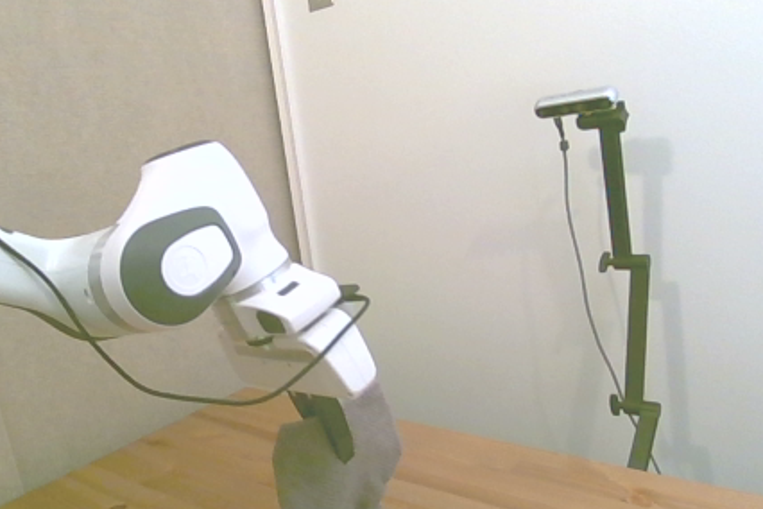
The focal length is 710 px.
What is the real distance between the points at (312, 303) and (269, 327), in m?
0.047
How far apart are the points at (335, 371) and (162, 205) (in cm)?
20.2
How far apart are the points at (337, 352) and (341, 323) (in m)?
0.026
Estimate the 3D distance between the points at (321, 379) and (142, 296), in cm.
18.6
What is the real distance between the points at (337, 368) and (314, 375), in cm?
4.9
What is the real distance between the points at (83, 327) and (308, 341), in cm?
19.8
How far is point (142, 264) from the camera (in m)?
0.540
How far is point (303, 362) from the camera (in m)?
0.659
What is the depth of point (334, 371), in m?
0.622
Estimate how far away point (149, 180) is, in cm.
59.1
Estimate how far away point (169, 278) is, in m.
0.548
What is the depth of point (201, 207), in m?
0.584
